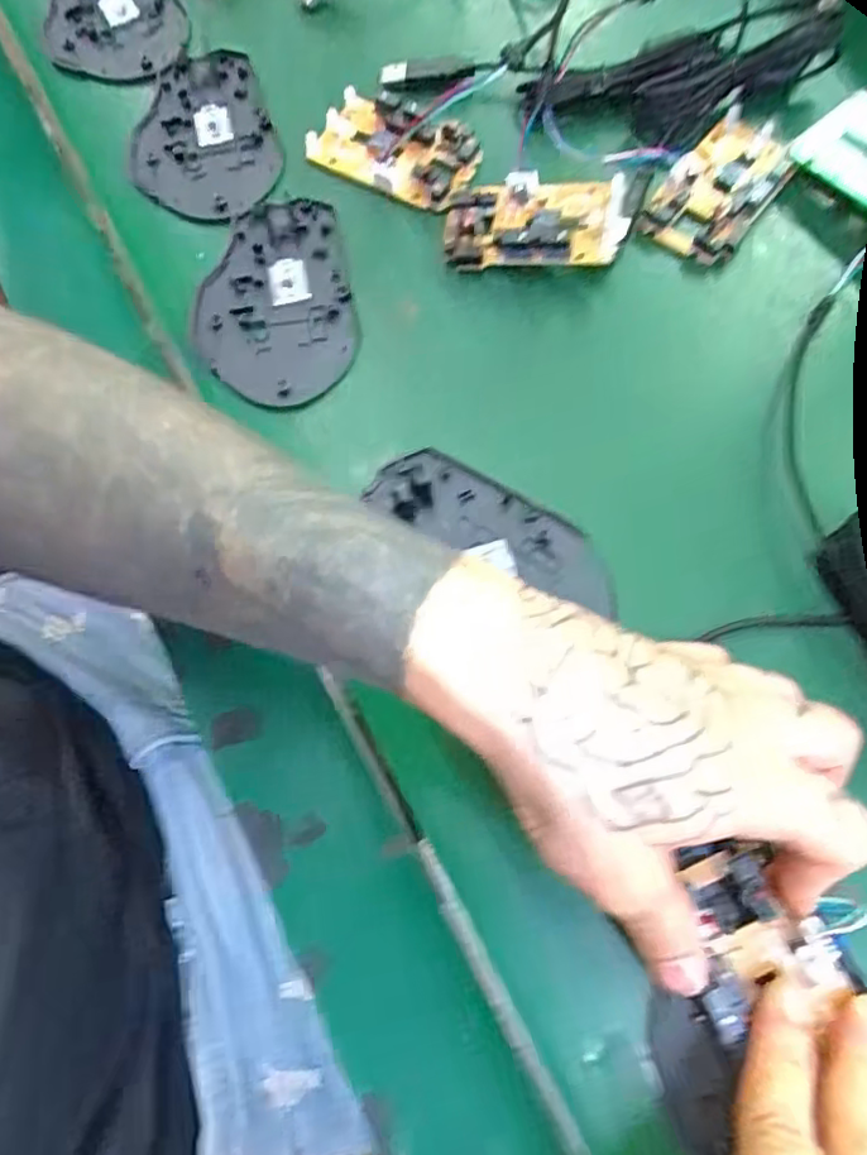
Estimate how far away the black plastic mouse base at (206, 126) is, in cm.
37.5
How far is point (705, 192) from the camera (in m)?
0.340
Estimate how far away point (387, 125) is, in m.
0.353
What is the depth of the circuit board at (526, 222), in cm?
33.8
